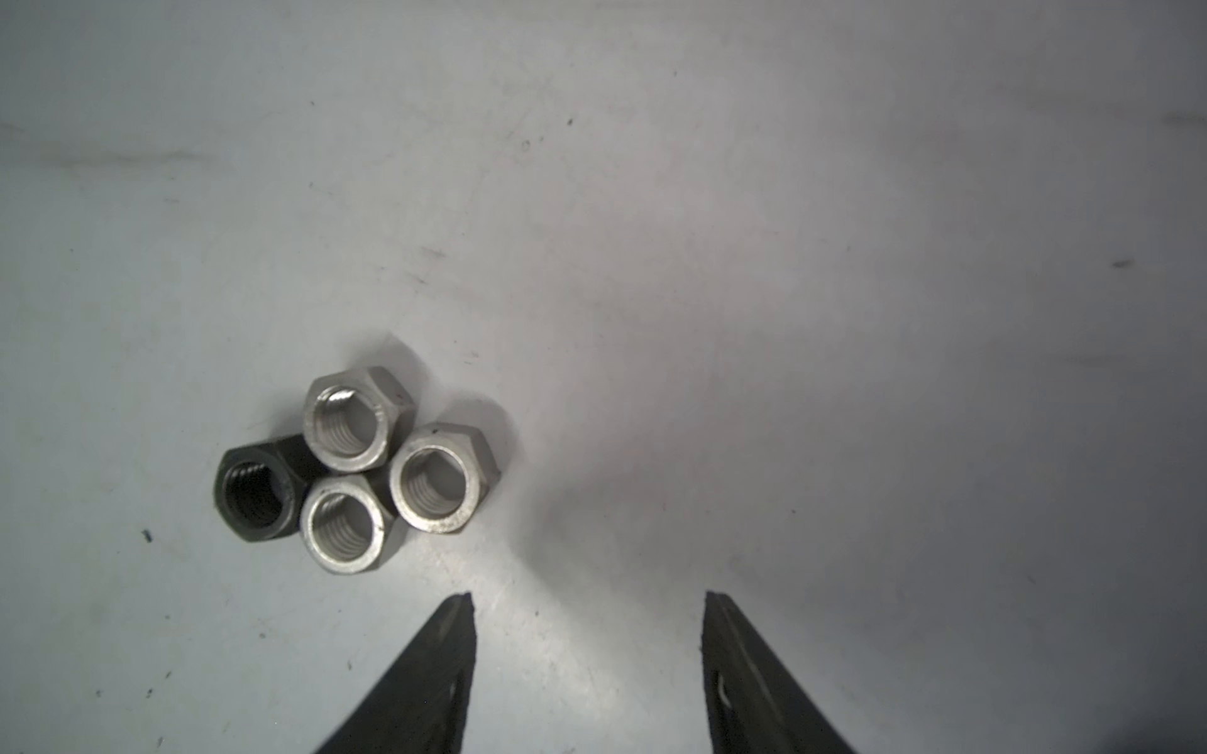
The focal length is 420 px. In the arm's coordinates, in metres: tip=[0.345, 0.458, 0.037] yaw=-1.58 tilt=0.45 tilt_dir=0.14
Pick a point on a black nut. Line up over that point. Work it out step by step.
Black nut: pixel (266, 477)
Where the gripper would land: (600, 583)
Error right in the picture ~ -0.087 m
Error up in the picture ~ 0.026 m
Picture right, in the arm's axes = (cos(yaw), sin(yaw)) = (cos(-1.58), sin(-1.58)) = (-0.009, -1.000)
Picture up, in the arm's axes = (-sin(yaw), cos(yaw)) = (1.000, -0.009)
Move = error right * picture right + error up * picture up = -0.087 * (-0.009, -1.000) + 0.026 * (1.000, -0.009) = (0.027, 0.087) m
New position = tip + move = (0.345, 0.458) + (0.027, 0.087) = (0.372, 0.545) m
Length of the move = sqrt(0.027**2 + 0.087**2) = 0.091 m
Lined up already (within 0.02 m)? 0.091 >= 0.02, so no
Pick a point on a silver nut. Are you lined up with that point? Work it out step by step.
Silver nut: pixel (358, 415)
Where the gripper would land: (600, 583)
Error right in the picture ~ -0.064 m
Error up in the picture ~ 0.041 m
Picture right, in the arm's axes = (cos(yaw), sin(yaw)) = (cos(-1.58), sin(-1.58)) = (-0.009, -1.000)
Picture up, in the arm's axes = (-sin(yaw), cos(yaw)) = (1.000, -0.009)
Move = error right * picture right + error up * picture up = -0.064 * (-0.009, -1.000) + 0.041 * (1.000, -0.009) = (0.042, 0.064) m
New position = tip + move = (0.345, 0.458) + (0.042, 0.064) = (0.387, 0.522) m
Length of the move = sqrt(0.042**2 + 0.064**2) = 0.077 m
Lined up (within 0.02 m)? 0.077 >= 0.02, so no
